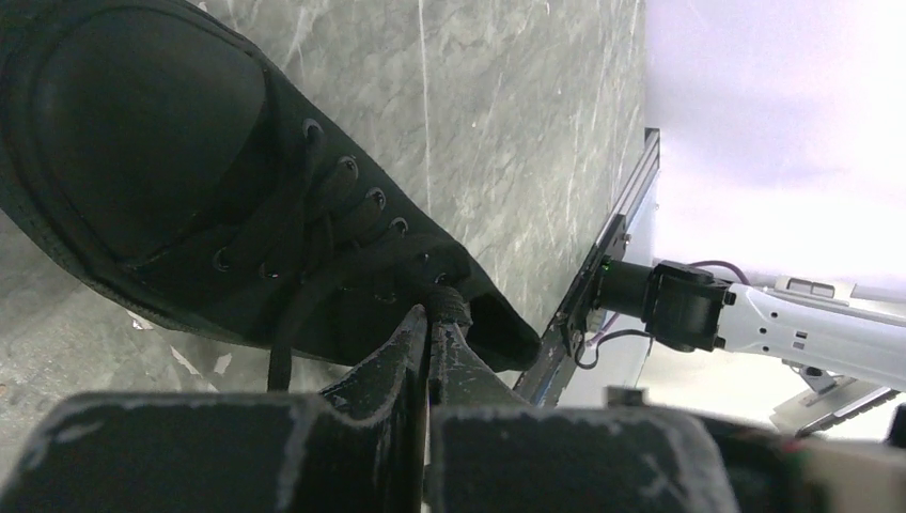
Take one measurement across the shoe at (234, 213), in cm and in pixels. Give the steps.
Actual span ≈ 8.3 cm
Edge pixels: (138, 313), (328, 117)
Span in the image = sqrt((328 - 138)^2 + (313 - 117)^2) = 273 px
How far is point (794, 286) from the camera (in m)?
0.769
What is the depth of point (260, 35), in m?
0.171
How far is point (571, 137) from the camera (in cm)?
43.0
